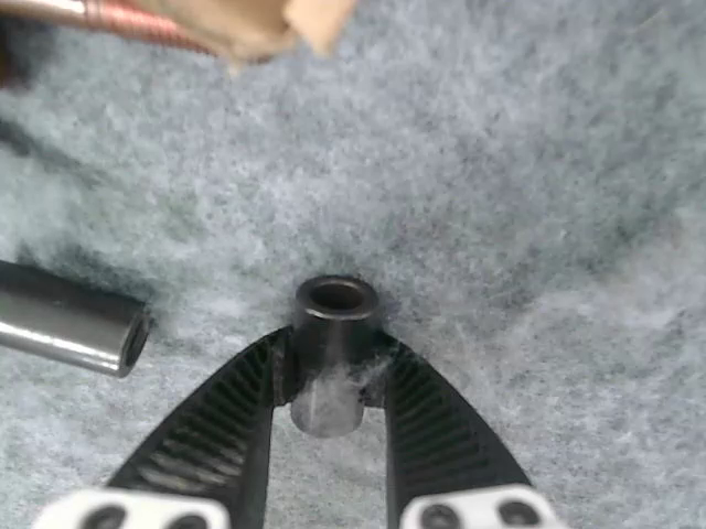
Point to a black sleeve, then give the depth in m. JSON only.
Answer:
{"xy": [334, 315], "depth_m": 0.100}

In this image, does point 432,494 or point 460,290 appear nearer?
point 432,494

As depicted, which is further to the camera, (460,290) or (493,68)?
(460,290)

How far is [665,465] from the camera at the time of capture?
0.445 feet

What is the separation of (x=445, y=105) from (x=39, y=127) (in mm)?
81

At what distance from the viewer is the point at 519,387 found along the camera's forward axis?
0.12 meters

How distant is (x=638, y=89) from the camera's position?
93 mm

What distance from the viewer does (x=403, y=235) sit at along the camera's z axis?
108mm

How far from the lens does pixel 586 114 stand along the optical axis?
0.312 ft

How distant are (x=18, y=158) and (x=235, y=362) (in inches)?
2.42

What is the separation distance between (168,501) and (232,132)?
0.220 ft

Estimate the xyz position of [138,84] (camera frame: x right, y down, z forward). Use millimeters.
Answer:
(-43, -35, 96)

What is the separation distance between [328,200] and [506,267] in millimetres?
42

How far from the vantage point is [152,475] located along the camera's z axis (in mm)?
79

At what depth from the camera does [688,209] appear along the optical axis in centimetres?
10.2

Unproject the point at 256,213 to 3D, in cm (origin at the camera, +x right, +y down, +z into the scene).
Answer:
(-2.3, -1.1, 10.7)

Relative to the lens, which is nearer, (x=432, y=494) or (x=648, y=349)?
(x=432, y=494)

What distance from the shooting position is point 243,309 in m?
0.12
